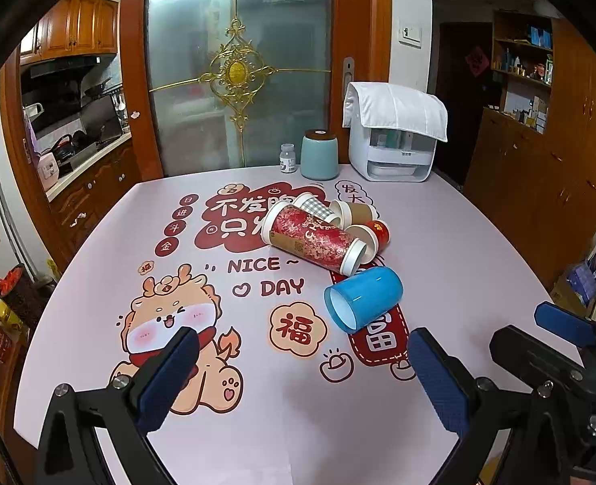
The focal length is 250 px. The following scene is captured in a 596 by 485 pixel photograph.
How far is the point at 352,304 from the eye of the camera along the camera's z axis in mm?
302

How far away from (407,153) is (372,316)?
0.545 metres

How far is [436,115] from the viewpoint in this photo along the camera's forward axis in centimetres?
58.4

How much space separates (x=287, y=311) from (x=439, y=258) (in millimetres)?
332

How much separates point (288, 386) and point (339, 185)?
0.561m

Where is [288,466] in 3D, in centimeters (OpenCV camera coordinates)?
(-1.1, 24.3, 18.8)

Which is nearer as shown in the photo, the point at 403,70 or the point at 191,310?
the point at 191,310

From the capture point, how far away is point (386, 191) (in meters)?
0.677

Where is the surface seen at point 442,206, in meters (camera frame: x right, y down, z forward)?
(0.418, -0.111, 0.630)

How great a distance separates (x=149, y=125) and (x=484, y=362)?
107.0cm

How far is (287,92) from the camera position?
71.1 cm

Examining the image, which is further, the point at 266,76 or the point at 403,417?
the point at 266,76

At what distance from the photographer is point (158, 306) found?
0.361 m

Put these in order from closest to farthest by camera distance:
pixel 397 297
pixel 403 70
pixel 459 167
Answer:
pixel 397 297 → pixel 403 70 → pixel 459 167

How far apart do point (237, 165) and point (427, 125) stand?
2.136ft

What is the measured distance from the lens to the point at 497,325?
12.58 inches

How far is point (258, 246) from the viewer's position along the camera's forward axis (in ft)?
1.579

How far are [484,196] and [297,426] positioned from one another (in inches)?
93.25

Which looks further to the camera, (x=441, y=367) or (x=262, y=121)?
(x=262, y=121)

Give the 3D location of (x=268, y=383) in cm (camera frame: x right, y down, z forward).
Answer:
(-3.7, 17.5, 27.2)

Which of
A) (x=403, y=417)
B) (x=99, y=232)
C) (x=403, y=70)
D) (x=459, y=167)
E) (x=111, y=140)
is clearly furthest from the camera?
(x=459, y=167)

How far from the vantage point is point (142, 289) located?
387 mm

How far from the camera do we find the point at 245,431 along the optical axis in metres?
0.221
